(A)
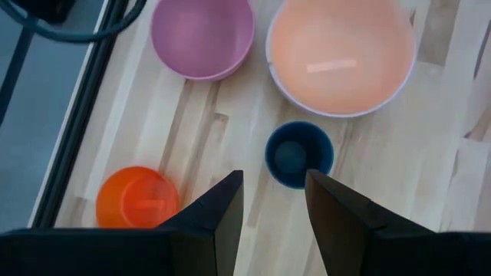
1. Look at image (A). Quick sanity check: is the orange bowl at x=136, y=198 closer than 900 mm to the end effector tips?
yes
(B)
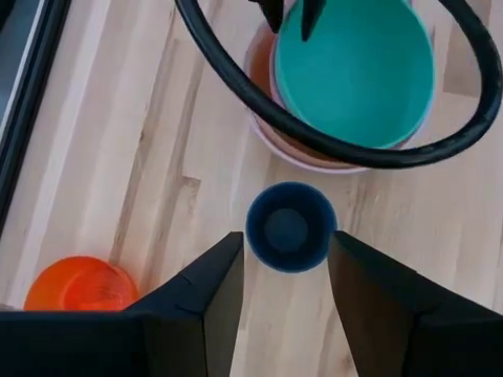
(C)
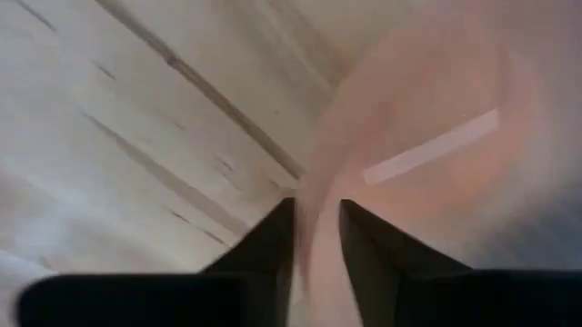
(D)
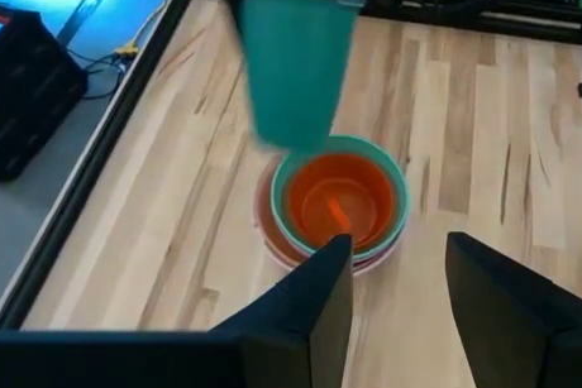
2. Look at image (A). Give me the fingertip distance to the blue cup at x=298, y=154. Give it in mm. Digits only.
275
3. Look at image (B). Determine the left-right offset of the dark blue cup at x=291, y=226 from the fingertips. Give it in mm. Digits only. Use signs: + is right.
34
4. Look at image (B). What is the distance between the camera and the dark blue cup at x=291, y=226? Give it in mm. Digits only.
378
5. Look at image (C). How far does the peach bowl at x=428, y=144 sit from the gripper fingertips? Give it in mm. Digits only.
83
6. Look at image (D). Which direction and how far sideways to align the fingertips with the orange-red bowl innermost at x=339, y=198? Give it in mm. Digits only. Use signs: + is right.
-28
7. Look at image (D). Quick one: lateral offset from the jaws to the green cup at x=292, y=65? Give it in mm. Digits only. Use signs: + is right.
-50
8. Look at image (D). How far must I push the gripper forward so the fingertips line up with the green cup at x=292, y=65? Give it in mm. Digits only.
182
